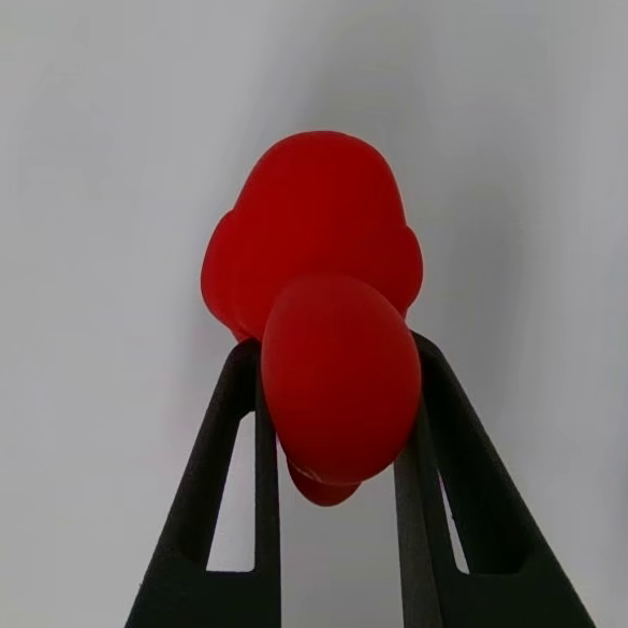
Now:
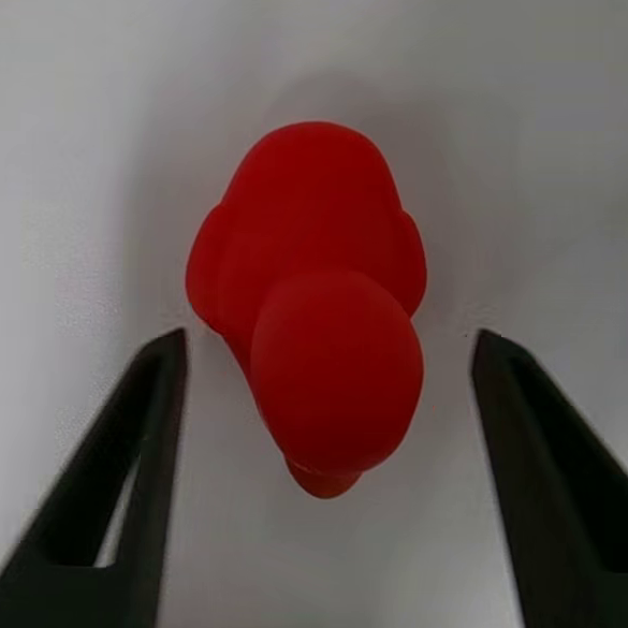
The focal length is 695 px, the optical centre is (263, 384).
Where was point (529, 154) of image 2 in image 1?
[617, 395]
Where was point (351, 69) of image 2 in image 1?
[508, 354]
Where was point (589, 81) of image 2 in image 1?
out of view
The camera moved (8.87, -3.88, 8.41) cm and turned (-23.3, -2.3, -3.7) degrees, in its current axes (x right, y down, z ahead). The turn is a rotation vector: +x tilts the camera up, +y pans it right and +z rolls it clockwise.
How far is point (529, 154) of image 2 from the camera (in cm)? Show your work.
Match in image 1: (617, 395)
Lens distortion: small
With the camera's turn undone = (617, 395) rotated by (23.3, 2.3, 3.7) degrees = (690, 122)
Disparity in x = 690 - 529 = 161 px
Pixels from centre = 690 - 263 = 427 px
Depth = (focal length * move right - pixels from centre * move ahead) / disparity = (695 * 8.87 - 427 * 8.41) / 161 = (6164.65 - 3591.07) / 161 = 2573.58 / 161 = 16.0 cm
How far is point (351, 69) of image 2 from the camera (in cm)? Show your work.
Match in image 1: (508, 354)
Lens distortion: small
With the camera's turn undone = (508, 354) rotated by (23.3, 2.3, 3.7) degrees = (579, 66)
Disparity in x = 579 - 351 = 228 px
Pixels from centre = 579 - 263 = 316 px
Depth = (focal length * move right - pixels from centre * move ahead) / disparity = (695 * 8.87 - 316 * 8.41) / 228 = (6164.65 - 2657.56) / 228 = 3507.09 / 228 = 15.4 cm
